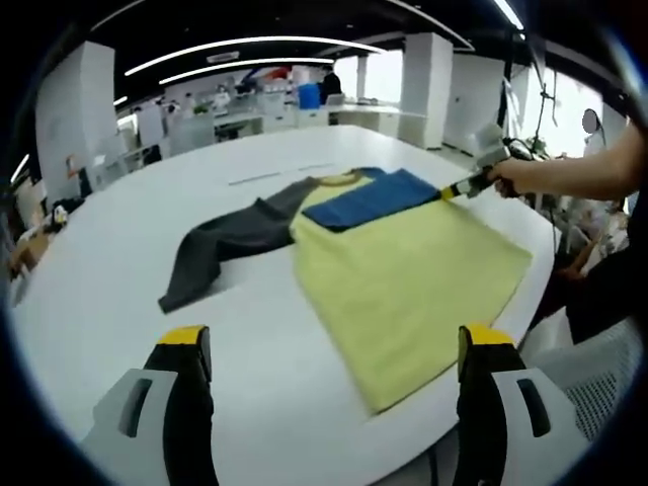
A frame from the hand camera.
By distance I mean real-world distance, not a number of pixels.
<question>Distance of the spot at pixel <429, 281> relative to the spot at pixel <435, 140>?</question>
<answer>roughly 471.4 cm</answer>
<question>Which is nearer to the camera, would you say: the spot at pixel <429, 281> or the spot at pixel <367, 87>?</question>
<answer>the spot at pixel <429, 281></answer>
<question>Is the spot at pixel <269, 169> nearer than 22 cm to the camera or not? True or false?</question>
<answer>false</answer>
